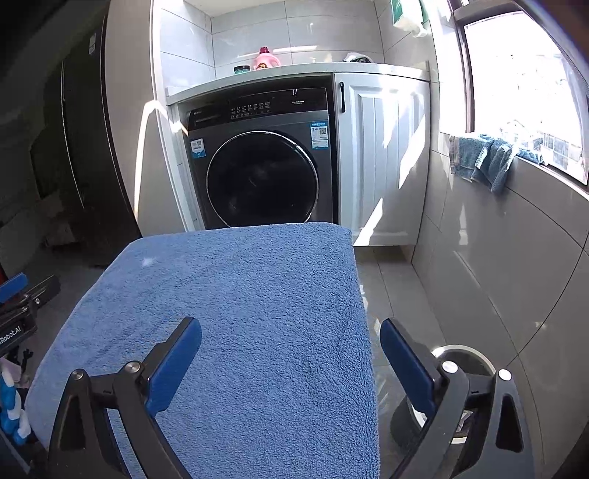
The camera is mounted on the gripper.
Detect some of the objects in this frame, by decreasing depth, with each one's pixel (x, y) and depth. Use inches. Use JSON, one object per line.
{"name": "black washing machine", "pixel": [264, 158], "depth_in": 32.3}
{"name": "white cabinet", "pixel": [383, 121], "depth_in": 28.4}
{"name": "blue cloth", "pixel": [279, 383], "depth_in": 8.7}

